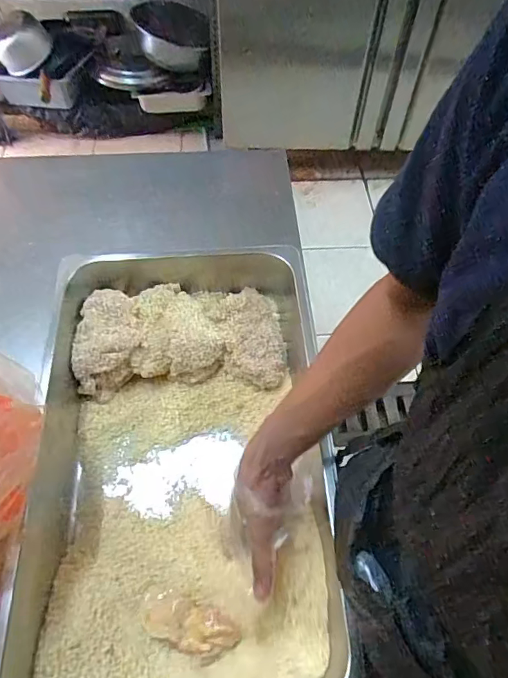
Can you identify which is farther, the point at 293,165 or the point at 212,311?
the point at 293,165

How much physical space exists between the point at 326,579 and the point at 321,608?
1.10 inches

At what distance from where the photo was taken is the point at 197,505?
1.883 ft

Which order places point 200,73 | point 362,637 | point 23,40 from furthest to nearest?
1. point 200,73
2. point 23,40
3. point 362,637

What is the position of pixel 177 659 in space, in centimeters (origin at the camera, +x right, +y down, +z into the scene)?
(-7.9, 33.0, 49.3)

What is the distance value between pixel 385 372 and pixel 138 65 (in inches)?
74.39

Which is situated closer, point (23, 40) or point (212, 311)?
point (212, 311)

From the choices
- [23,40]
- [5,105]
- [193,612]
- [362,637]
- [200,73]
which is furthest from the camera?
[200,73]

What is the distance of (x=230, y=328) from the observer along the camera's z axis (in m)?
0.65

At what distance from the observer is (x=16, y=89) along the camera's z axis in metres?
1.83

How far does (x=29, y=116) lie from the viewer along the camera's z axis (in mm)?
1978

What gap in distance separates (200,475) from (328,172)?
176.6 centimetres

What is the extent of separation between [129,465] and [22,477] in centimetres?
15.8

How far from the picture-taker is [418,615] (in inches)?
13.29

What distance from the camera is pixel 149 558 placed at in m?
0.54

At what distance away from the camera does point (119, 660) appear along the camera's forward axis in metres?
0.48

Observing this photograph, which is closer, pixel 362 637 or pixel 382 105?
pixel 362 637

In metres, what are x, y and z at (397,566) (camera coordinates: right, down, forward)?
(0.106, 0.168, 0.354)

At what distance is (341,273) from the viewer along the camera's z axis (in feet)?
6.08

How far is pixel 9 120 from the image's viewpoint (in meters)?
2.03

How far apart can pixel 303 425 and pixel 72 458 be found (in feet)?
1.01

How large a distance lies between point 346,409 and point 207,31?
238.2 cm

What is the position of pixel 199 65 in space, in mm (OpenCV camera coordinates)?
(-258, -1282, 2250)
